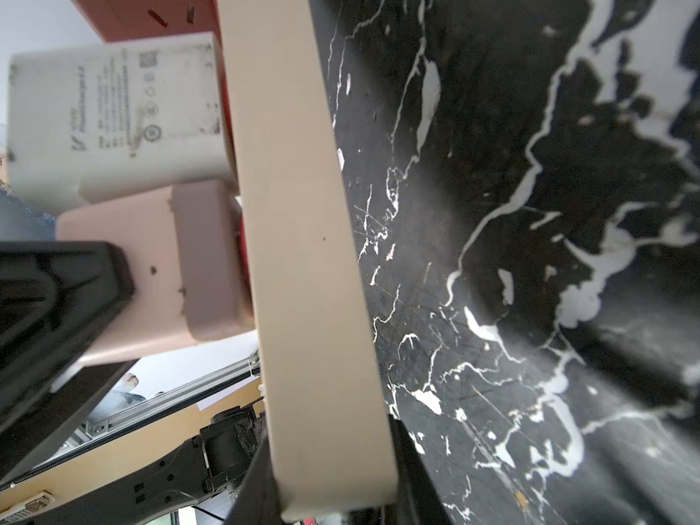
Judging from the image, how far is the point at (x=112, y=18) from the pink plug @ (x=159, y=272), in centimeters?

Just about 12.9 cm.

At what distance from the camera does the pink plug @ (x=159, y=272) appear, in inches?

Roughly 2.8 in from the viewpoint.

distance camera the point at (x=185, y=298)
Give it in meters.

I'd say 0.071 m.

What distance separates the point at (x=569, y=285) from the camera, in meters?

Somewhere near 0.080 m.

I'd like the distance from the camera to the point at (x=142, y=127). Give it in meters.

That's 0.078 m.

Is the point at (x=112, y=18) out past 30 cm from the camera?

No.

